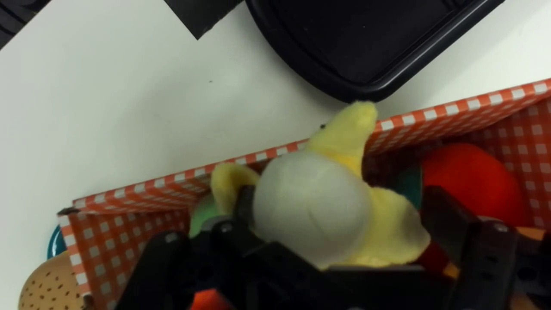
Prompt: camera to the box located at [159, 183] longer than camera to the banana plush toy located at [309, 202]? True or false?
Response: True.

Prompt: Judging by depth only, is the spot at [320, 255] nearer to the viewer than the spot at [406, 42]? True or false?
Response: True.

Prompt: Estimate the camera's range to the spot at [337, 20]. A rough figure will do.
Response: 10 inches.

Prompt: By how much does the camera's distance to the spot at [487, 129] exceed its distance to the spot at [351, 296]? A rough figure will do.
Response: 5 inches.

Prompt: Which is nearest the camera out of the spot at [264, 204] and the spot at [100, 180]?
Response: The spot at [264, 204].

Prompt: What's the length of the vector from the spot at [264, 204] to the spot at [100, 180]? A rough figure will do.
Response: 8 inches.

